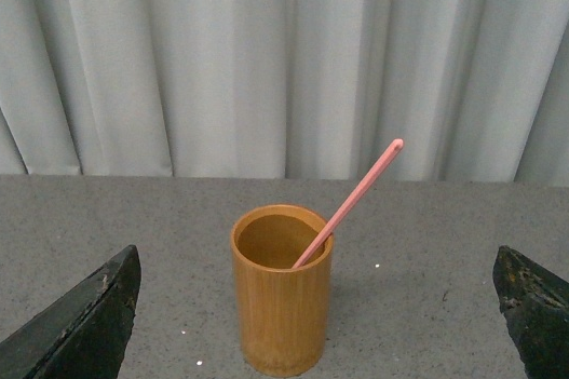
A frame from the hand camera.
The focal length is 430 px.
Relative to the jaws, the side-to-side position of the pink chopstick is 7.7 centimeters right.
The along-axis distance from the fingertips to the pink chopstick works out to 18.9 centimeters.
